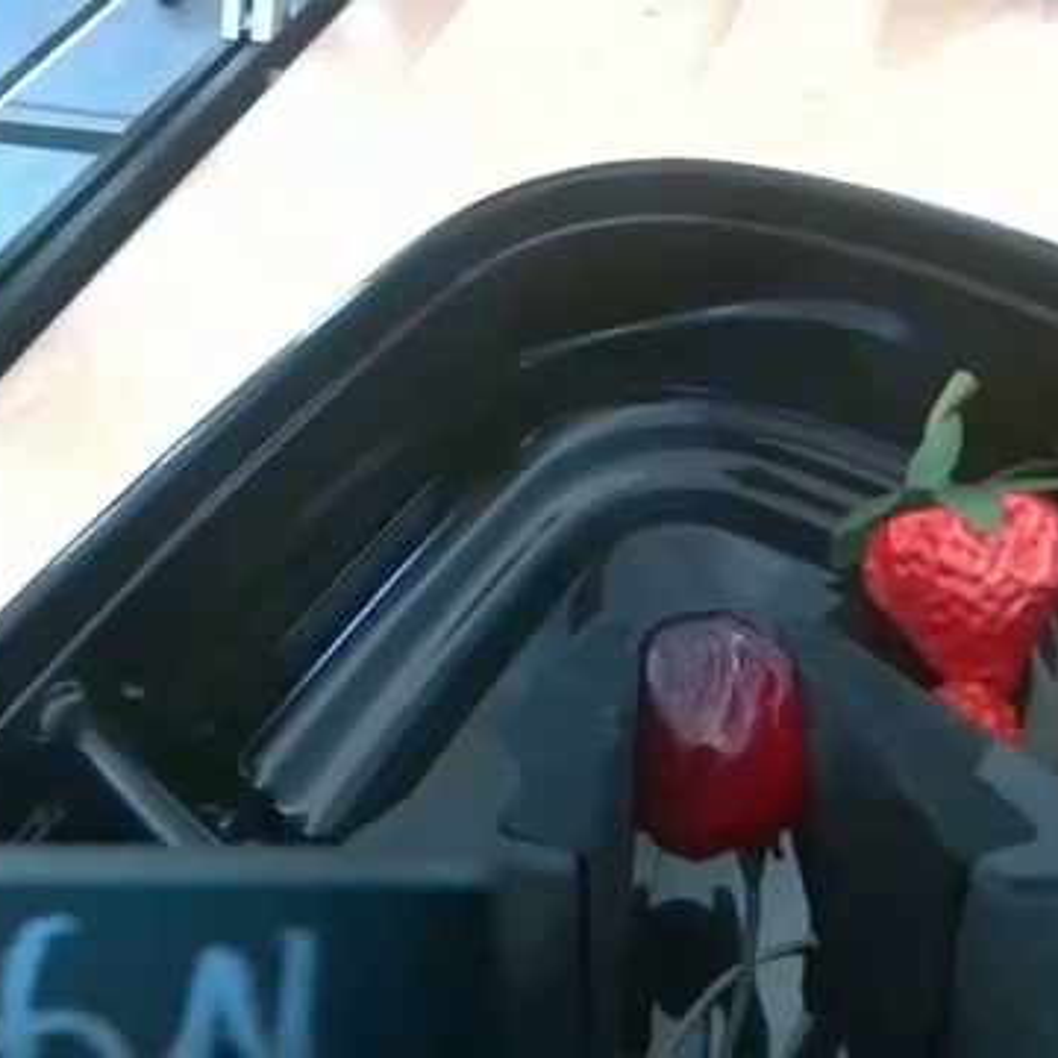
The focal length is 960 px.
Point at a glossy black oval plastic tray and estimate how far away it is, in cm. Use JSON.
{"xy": [551, 454], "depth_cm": 18.7}
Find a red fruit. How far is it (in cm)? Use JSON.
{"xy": [721, 765], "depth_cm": 8.9}
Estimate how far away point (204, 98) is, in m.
0.30
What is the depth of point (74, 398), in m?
0.23
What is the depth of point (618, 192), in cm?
16.8
